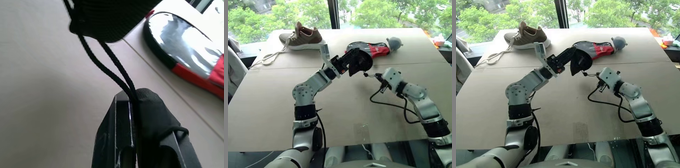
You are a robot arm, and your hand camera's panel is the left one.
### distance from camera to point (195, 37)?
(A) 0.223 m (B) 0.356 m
B

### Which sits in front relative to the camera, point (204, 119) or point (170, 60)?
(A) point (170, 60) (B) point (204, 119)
B

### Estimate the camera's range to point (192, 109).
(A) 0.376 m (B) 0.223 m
B

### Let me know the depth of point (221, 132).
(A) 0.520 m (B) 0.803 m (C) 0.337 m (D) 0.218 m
D

